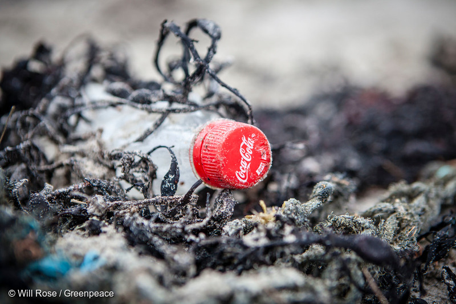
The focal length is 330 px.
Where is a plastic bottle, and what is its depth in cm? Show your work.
Pixel: (187, 144)
Opposite edges: (83, 114), (269, 166)
Size in the image = √((269 − 83)² + (166 − 114)²) = 193 px
Physical size ≈ 8.1 cm
Depth = focal length × physical size ÷ size in the image = 330 × 8.1 ÷ 193 = 13.8 cm
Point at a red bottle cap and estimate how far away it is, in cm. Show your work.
Pixel: (230, 154)
Opposite edges: (190, 150), (271, 159)
Size in the image = √((271 − 190)² + (159 − 150)²) = 81 px
Physical size ≈ 3.2 cm
Depth = focal length × physical size ÷ size in the image = 330 × 3.2 ÷ 81 = 13.0 cm
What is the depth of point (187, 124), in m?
0.155
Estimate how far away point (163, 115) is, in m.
0.152
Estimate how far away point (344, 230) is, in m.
0.129
